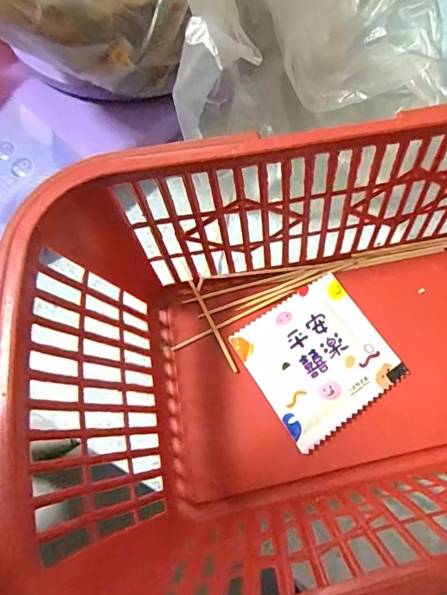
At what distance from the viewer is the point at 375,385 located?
0.602ft

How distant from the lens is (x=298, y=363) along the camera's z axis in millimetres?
190

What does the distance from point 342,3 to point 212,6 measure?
0.202ft

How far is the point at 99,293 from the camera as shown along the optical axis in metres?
0.170

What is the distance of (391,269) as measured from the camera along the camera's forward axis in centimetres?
20.3

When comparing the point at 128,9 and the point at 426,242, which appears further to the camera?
the point at 426,242

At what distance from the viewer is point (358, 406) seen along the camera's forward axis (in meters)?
0.182

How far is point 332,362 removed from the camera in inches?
7.36

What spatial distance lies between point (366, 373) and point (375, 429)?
0.024 meters

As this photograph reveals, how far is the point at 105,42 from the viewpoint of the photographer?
176 millimetres

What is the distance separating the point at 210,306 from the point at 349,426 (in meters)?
0.084

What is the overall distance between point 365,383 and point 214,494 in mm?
79

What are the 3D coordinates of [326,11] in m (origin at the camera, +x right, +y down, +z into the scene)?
(0.045, -0.121, 0.165)

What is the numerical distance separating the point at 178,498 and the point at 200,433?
0.027 m

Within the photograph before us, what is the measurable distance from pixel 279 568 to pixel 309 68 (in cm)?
20.1

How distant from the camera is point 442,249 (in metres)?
0.205

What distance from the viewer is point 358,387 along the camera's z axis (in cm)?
18.3

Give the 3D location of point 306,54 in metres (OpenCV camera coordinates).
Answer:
(0.036, -0.100, 0.163)

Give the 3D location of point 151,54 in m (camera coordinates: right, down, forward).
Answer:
(-0.029, -0.110, 0.188)
